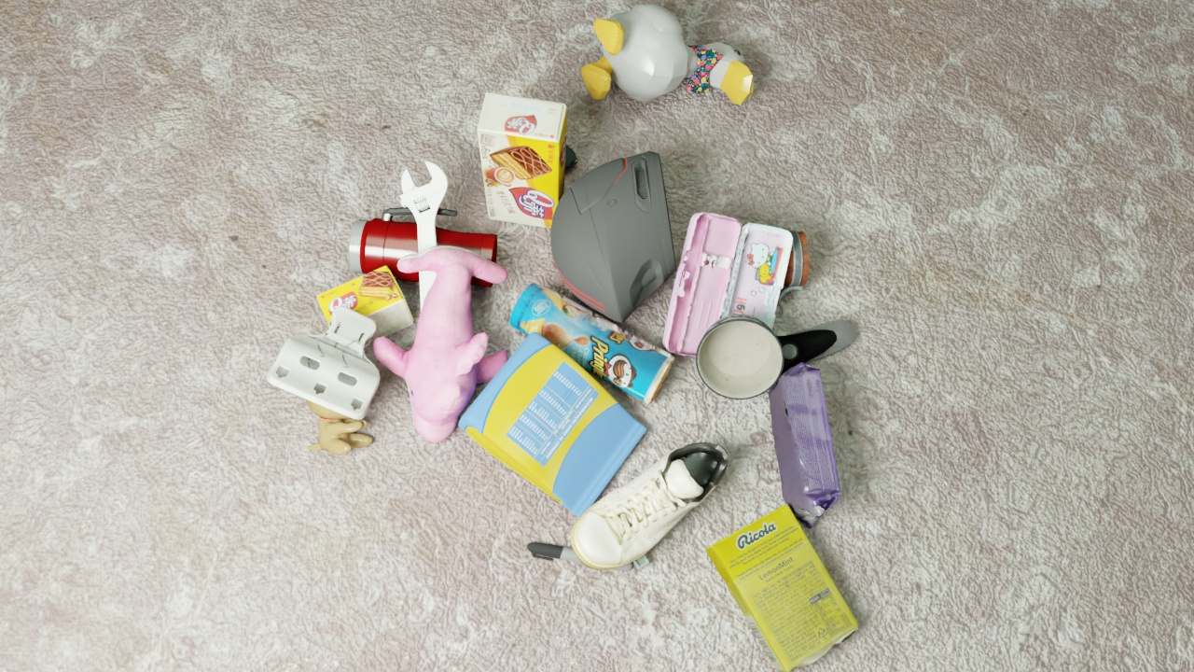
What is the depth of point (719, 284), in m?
1.18
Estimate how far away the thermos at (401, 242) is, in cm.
122.1
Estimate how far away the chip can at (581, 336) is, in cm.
119.0
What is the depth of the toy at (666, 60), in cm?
134.5
